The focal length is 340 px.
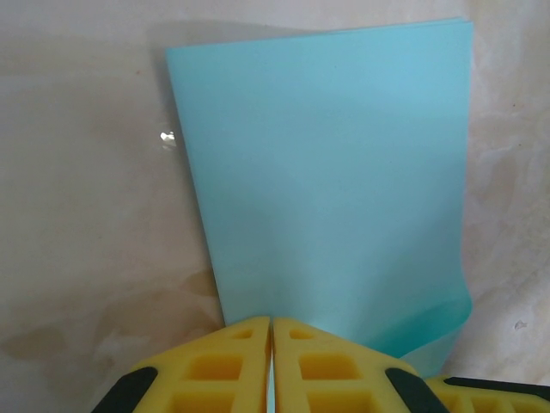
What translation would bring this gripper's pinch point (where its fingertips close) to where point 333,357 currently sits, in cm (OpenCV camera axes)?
(1.3, -0.3, -2.3)

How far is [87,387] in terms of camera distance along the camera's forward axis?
0.242 ft

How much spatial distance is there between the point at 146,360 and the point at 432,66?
10.7cm

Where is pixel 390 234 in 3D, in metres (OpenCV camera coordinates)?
(0.039, 0.008, 0.108)

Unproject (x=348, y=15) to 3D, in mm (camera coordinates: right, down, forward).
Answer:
(19, -47, 81)

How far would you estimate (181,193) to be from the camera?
0.073m

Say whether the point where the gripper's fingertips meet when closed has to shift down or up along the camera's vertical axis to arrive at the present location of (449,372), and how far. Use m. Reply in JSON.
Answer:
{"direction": "down", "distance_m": 0.040}

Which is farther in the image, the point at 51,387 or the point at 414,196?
the point at 414,196

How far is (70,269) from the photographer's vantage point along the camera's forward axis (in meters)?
0.066

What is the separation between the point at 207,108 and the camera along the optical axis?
71 millimetres

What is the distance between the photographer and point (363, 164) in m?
0.095

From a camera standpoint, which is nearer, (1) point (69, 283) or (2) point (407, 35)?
(1) point (69, 283)

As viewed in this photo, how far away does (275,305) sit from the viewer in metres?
0.093

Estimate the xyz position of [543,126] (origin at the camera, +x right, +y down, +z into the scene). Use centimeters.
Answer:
(11.3, -3.4, 13.8)

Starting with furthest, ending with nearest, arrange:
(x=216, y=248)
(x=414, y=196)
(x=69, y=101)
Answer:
(x=414, y=196)
(x=216, y=248)
(x=69, y=101)

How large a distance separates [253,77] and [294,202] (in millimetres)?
32

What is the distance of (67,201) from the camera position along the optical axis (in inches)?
2.48

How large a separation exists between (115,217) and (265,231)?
1.38 inches

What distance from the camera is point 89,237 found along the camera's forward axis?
6.6cm

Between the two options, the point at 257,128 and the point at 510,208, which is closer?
the point at 257,128

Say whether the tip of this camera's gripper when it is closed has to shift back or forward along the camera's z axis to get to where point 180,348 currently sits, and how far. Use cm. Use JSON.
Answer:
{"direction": "back", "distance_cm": 2.2}

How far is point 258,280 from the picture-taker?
0.289ft

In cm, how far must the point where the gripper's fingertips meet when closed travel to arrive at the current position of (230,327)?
1.7

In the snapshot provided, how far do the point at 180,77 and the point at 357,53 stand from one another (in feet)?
0.151

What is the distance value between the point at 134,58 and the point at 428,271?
116 mm

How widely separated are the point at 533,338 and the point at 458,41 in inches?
6.94

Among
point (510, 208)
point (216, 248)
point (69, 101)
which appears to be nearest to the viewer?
point (69, 101)
